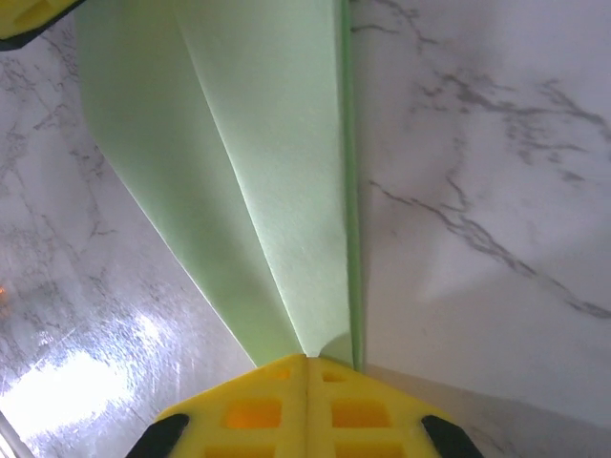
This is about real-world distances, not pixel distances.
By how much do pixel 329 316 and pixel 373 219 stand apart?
1.00 inches

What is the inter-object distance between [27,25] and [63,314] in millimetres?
125

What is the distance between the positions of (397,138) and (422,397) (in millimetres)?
55

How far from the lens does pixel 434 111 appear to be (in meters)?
0.069

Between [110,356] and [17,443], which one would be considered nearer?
[110,356]

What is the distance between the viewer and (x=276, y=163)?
88 millimetres

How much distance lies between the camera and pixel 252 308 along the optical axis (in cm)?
10.2

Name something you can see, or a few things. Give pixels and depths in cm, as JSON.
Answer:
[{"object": "pale green folded paper sheet", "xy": [278, 191], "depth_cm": 9.0}, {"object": "white desk", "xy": [496, 143], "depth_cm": 6.4}]

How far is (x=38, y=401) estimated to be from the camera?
20.4 cm

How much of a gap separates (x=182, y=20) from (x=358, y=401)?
9.9 cm

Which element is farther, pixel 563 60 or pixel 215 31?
pixel 215 31

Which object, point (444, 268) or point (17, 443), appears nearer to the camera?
point (444, 268)

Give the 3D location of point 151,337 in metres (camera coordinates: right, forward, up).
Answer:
(-0.055, 0.132, -0.037)

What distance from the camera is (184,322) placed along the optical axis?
0.120m

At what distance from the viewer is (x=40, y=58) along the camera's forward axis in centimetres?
14.0

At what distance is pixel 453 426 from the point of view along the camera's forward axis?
61 mm

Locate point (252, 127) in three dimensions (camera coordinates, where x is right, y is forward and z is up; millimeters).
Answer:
(-13, 90, 25)

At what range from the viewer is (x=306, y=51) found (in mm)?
78
